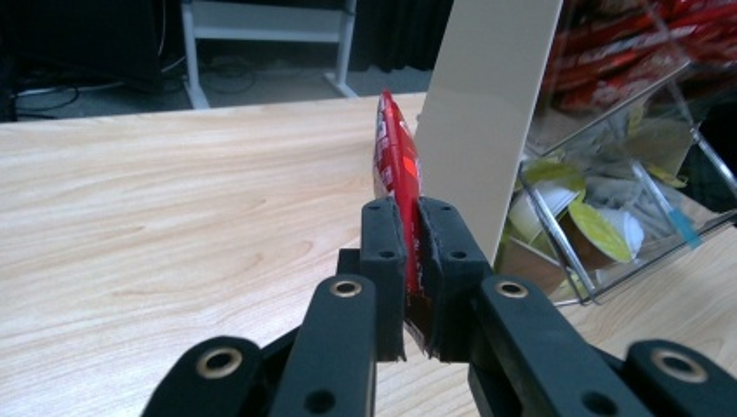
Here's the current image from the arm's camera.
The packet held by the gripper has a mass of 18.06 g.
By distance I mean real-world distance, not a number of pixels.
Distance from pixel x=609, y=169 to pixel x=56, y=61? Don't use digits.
Sixty-nine inches.
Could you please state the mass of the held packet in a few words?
18.06 g
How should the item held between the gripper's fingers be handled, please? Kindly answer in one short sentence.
Hold it gently but securely so that the packaging isn't crushed or torn.
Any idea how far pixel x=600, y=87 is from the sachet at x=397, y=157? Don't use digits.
Five inches.
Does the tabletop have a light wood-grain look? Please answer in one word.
Yes
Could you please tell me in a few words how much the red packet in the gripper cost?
Can't tell from the photo.
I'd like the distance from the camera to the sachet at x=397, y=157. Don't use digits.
Five inches.
